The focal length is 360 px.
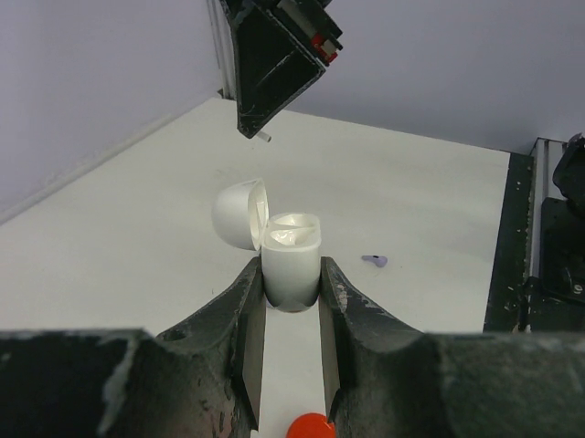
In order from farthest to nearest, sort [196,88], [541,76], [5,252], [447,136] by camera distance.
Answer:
1. [196,88]
2. [447,136]
3. [541,76]
4. [5,252]

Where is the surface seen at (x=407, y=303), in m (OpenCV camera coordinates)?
(0.129, 0.101, 0.422)

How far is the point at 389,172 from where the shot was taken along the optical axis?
63.0cm

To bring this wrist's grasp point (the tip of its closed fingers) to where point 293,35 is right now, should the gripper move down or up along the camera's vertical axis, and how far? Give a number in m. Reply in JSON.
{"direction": "up", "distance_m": 0.132}

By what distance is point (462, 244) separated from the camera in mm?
490

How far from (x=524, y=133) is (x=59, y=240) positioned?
0.847m

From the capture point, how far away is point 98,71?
642 millimetres

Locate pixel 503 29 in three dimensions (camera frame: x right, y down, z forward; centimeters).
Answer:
(35.8, -33.0, 61.6)

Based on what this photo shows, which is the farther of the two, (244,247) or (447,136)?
(447,136)

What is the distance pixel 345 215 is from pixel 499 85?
0.416 meters

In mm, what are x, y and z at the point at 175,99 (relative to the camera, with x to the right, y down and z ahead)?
(-283, -277, 821)

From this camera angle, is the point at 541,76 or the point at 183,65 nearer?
the point at 541,76

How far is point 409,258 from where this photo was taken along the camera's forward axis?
47.5 cm

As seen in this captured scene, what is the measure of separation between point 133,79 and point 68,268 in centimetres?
41.6

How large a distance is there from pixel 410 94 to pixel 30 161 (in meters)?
0.724

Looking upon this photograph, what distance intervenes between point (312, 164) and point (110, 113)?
40.5 cm

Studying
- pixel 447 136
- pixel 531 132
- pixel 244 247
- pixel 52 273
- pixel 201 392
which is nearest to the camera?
pixel 201 392

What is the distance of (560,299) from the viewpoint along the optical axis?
0.411 meters

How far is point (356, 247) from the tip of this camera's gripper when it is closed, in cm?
35.4

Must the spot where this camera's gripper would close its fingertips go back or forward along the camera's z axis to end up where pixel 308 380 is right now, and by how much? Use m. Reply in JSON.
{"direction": "forward", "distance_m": 0.208}

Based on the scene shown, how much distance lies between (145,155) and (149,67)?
0.191m

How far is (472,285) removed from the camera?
17.26 inches

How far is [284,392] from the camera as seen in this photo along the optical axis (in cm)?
34.8

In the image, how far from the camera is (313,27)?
218 millimetres

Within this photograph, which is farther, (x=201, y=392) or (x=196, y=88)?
(x=196, y=88)

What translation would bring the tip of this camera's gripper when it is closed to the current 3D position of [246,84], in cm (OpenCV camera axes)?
(-3.4, -11.3, 10.0)

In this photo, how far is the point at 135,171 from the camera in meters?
0.666
